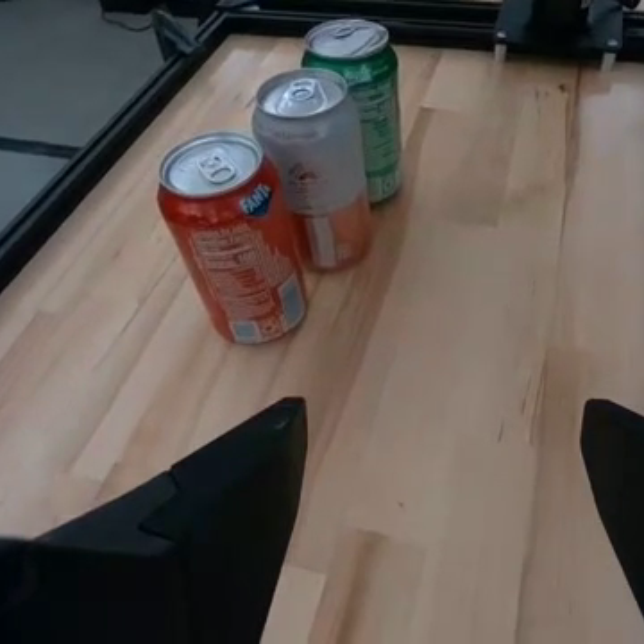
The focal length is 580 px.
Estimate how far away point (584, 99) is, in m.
0.543
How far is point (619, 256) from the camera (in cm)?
41.3
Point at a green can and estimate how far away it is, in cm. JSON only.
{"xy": [347, 43], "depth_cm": 36.9}
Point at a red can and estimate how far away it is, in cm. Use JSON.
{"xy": [228, 217], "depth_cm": 29.1}
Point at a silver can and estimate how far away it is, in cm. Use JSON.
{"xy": [308, 127], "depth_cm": 32.7}
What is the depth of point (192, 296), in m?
0.407
